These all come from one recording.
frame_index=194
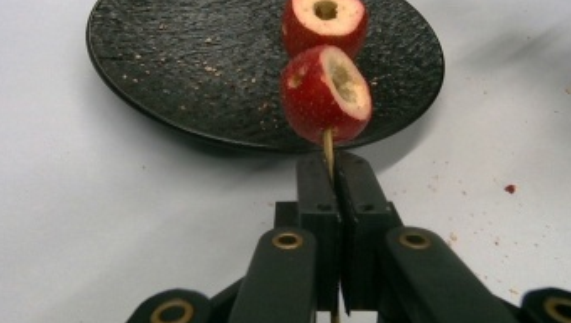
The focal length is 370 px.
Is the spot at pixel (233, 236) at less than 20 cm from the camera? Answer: Yes.
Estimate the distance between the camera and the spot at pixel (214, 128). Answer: Roughly 16.3 cm from the viewpoint.
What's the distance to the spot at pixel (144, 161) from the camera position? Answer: It's 17.3 cm away.
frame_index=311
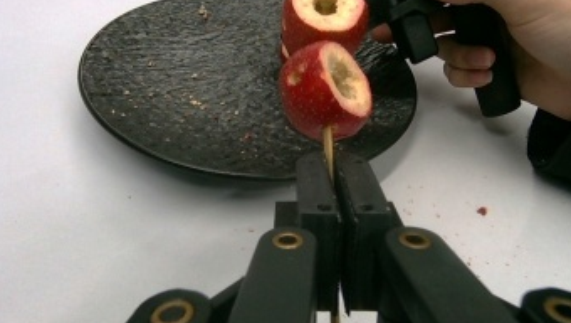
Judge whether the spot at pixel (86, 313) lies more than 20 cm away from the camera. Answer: No.
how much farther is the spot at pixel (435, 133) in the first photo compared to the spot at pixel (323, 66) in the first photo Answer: 11.7 cm.
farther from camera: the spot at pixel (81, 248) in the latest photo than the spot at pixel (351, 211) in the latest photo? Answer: Yes.
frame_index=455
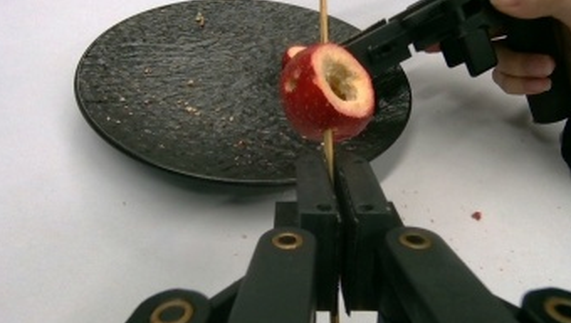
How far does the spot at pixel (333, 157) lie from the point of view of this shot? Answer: The spot at pixel (333, 157) sits about 10.9 cm away.
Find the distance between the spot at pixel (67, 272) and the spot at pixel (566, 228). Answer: They're about 25.1 cm apart.
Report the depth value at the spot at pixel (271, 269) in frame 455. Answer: 6.3 cm from the camera.
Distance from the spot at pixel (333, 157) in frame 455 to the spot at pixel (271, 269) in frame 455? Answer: Roughly 5.3 cm in a straight line.
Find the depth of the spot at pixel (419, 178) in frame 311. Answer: About 21.0 cm.
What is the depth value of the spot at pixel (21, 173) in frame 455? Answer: Approximately 18.7 cm.
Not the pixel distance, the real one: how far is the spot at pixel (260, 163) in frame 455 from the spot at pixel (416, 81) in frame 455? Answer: I'd say 17.0 cm.
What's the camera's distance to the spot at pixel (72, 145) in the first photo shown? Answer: Its depth is about 17.5 cm.
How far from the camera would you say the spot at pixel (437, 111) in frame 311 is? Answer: 25.9 cm from the camera.
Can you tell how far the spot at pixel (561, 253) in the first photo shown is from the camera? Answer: Roughly 16.6 cm.
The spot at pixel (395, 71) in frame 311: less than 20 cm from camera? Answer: No.
